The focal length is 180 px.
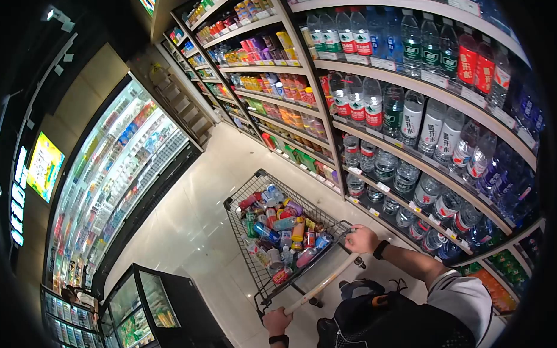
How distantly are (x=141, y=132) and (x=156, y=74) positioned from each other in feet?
3.02

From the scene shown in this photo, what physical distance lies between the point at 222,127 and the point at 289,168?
1561mm

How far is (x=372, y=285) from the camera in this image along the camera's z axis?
0.53m

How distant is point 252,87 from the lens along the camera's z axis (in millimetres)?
1337

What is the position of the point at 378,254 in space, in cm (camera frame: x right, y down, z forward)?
(30.7, 24.3, 45.7)

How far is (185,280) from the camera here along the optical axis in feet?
5.00

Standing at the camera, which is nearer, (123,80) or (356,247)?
(356,247)

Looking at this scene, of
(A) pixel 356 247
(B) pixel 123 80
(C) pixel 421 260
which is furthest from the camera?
(B) pixel 123 80

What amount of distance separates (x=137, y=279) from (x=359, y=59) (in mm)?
1950

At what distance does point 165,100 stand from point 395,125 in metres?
2.82

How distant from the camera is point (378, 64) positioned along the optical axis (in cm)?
46.6

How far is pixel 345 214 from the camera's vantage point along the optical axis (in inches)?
67.34

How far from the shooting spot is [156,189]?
2.29m

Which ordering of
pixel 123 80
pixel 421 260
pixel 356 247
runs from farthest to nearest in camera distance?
pixel 123 80, pixel 356 247, pixel 421 260

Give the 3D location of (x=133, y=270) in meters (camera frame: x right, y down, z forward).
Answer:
(-1.242, 0.848, 1.037)

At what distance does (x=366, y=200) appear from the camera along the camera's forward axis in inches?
54.00

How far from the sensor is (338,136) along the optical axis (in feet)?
3.40

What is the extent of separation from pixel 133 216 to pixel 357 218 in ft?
10.58

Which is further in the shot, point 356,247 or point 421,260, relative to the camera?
point 356,247

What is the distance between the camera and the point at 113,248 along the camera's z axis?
2043 mm

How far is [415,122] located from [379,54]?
0.988 ft

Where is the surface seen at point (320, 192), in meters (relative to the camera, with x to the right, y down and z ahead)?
(0.399, 0.172, 1.708)
